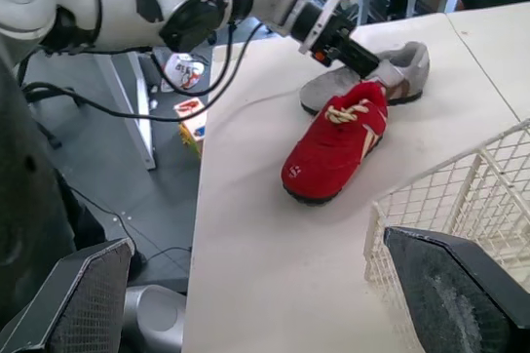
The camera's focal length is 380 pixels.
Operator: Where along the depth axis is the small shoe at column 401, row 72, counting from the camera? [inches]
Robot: 17.5 in
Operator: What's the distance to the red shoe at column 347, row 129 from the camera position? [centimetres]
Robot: 40.4 cm
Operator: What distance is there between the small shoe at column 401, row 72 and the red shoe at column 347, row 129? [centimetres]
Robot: 11.7 cm
